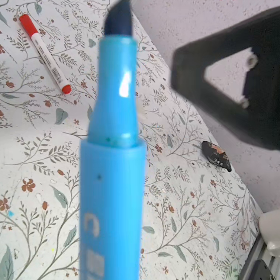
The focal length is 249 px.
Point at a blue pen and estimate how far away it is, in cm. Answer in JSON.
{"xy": [111, 204], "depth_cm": 5.3}
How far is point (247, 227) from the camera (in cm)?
54.4
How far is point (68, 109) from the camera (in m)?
0.390
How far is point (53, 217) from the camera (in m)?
0.290
